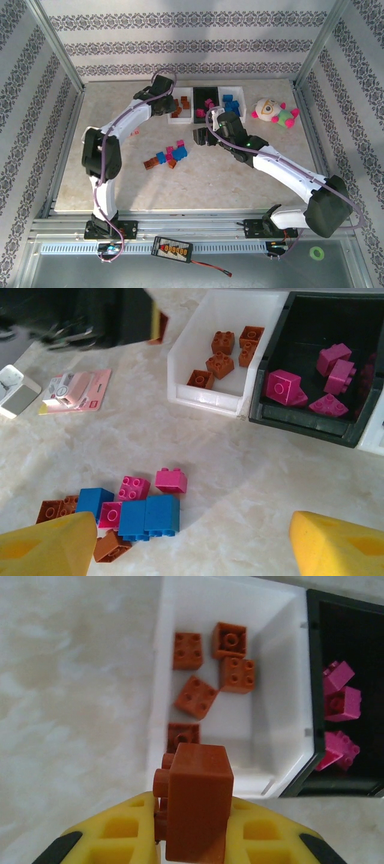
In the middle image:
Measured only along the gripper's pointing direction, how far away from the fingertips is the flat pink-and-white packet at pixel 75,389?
about 34.6 centimetres
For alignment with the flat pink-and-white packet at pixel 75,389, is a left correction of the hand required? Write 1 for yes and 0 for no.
1
